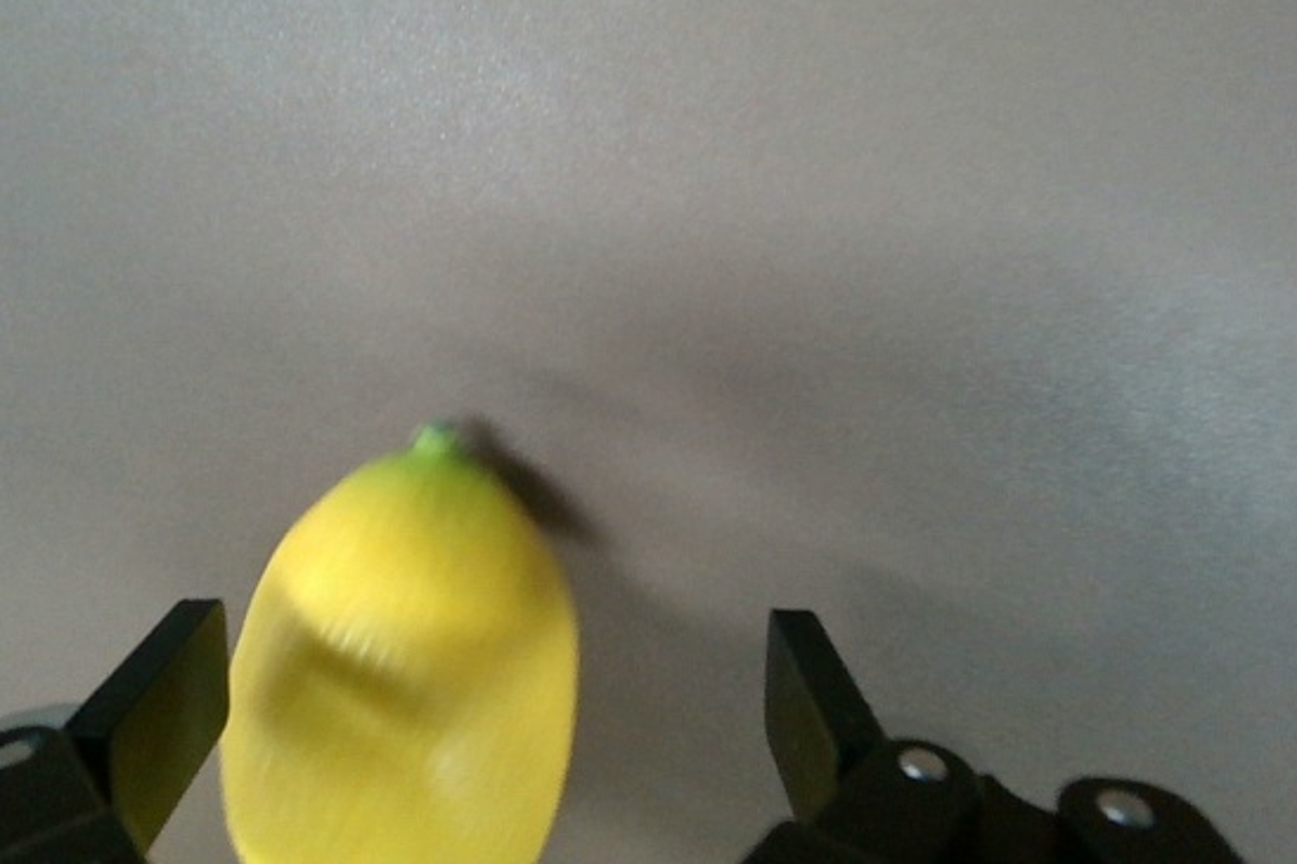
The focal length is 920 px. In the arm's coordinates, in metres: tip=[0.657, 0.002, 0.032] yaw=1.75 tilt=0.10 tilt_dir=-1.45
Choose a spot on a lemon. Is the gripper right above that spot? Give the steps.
Lemon: pixel (403, 656)
Spot straight below the gripper: (498, 652)
Offset right in the image ~ -0.012 m
Offset up in the image ~ 0.009 m
Image right, in the arm's axes = (cos(yaw), sin(yaw)) = (cos(1.75), sin(1.75)) = (-0.178, 0.984)
Image up, in the arm's axes = (-sin(yaw), cos(yaw)) = (-0.984, -0.178)
Move = offset right * image right + offset up * image up = -0.012 * (-0.178, 0.984) + 0.009 * (-0.984, -0.178) = (-0.007, -0.013) m
Goal = tip + move = (0.657, 0.002) + (-0.007, -0.013) = (0.650, -0.011) m
Distance to move = sqrt((-0.007)**2 + (-0.013)**2) = 0.015 m
Lined up (within 0.02 m)? 0.015 < 0.02, so yes
